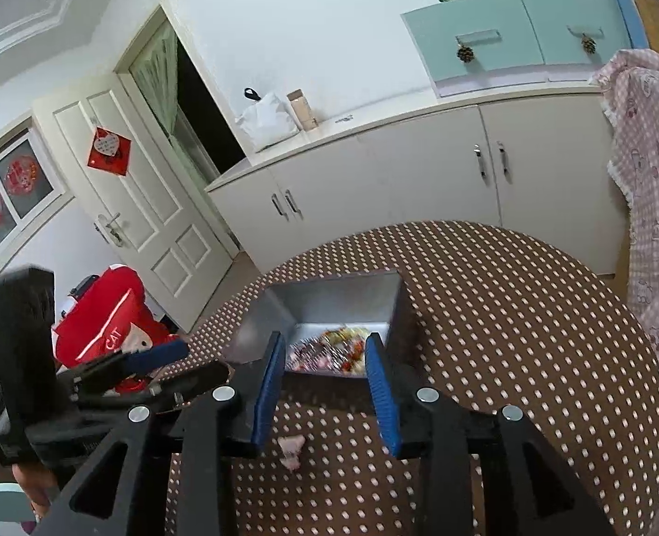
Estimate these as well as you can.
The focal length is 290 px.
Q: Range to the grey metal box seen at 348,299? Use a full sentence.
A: The distance between the lens and the grey metal box seen at 348,299 is 10.2 inches.
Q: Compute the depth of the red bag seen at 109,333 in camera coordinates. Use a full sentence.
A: In this image, the depth of the red bag seen at 109,333 is roughly 30.5 inches.
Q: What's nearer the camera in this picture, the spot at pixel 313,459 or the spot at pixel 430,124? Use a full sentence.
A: The spot at pixel 313,459 and the spot at pixel 430,124 differ in depth, and the closer of them is the spot at pixel 313,459.
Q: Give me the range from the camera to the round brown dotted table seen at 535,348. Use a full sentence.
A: From where the picture was taken, the round brown dotted table seen at 535,348 is about 7.0 inches away.
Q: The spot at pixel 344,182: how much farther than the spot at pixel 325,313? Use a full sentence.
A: Depth-wise, the spot at pixel 344,182 exceeds the spot at pixel 325,313 by 25.6 inches.
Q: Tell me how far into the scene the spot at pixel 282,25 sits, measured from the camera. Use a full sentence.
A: From the lens, the spot at pixel 282,25 is about 38.1 inches away.
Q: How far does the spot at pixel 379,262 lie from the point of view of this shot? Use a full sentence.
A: From where the picture was taken, the spot at pixel 379,262 is about 13.8 inches away.
